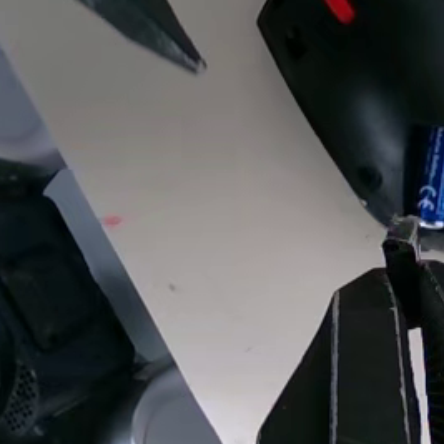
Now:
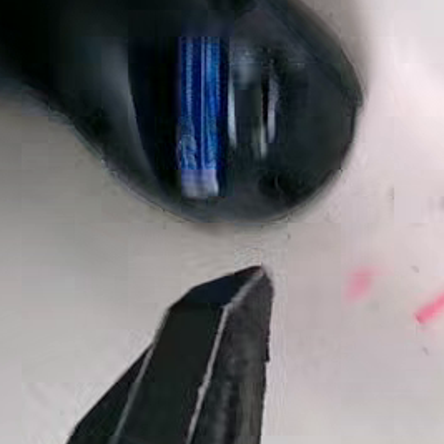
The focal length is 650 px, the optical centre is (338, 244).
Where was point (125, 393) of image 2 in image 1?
on the gripper
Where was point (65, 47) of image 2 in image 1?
[353, 116]
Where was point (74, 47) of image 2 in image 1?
[359, 117]
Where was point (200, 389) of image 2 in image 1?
on the gripper
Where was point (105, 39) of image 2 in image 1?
[385, 115]
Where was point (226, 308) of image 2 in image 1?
on the gripper
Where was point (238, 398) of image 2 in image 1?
on the gripper
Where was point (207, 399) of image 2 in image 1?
on the gripper
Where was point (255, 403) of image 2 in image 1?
on the gripper
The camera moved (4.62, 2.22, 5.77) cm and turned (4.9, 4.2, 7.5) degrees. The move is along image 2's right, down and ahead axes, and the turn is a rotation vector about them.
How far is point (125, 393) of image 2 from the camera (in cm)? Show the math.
In image 1: it moves with the camera, so can't triangulate
Depth by eye ≈ 6.8 cm
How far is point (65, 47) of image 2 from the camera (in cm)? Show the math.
In image 1: (353, 116)
Lens distortion: small
With the camera's turn undone = (353, 116) rotated by (-4.9, -4.2, -7.5) degrees = (292, 175)
Parallax in x = 292 - 65 = 227 px
Pixels from centre = 292 - 338 = -46 px
Depth = (focal length · move right - pixels from centre · move ahead) / parallax = (650 · 4.62 - (-46) · 5.77) / 227 = (3003 - (-265.42)) / 227 = 3268.42 / 227 = 14.4 cm
